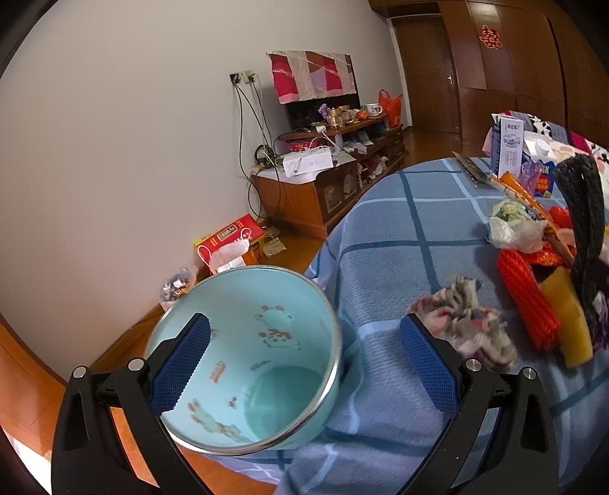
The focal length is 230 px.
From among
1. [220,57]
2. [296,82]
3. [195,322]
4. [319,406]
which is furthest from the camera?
[296,82]

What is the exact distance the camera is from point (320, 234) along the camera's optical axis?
1.35 m

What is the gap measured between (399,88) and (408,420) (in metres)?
4.04

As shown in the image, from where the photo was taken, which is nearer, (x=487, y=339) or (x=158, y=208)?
(x=487, y=339)

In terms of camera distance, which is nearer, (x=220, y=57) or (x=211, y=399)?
(x=211, y=399)

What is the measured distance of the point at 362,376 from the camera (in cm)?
16.6

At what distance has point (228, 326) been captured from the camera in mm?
325

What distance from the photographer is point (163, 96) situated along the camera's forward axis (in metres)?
0.85

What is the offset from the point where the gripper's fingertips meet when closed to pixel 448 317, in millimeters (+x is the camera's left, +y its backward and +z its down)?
(-96, -1, 10)

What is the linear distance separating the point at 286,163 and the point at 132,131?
2.682 feet

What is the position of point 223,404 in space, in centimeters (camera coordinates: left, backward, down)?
(12.8, -29.3, 24.0)

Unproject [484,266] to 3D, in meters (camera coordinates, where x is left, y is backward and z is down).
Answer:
(-0.186, -0.191, 0.016)

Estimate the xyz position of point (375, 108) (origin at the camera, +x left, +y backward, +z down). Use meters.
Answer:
(-0.539, -1.502, -1.092)

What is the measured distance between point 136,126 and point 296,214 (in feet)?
3.37

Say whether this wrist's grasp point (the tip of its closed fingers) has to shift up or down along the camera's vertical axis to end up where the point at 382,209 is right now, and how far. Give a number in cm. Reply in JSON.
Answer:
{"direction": "up", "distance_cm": 9.2}

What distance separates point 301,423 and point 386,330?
0.10 metres

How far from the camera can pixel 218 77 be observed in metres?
1.02

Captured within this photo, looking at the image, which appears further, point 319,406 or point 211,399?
point 211,399

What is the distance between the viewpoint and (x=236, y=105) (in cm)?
117.4

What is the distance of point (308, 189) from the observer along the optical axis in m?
1.17

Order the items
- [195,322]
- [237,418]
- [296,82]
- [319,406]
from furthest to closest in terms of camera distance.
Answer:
[296,82]
[237,418]
[319,406]
[195,322]

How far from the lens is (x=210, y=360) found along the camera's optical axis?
0.30 metres

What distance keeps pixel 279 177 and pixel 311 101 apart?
25.65 inches

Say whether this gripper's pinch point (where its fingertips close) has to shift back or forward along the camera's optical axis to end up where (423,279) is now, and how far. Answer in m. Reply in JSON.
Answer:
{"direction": "forward", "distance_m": 0.068}

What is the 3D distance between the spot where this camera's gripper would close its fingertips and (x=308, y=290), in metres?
0.12

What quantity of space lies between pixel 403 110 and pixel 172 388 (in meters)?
4.16

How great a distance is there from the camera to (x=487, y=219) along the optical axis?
0.25m
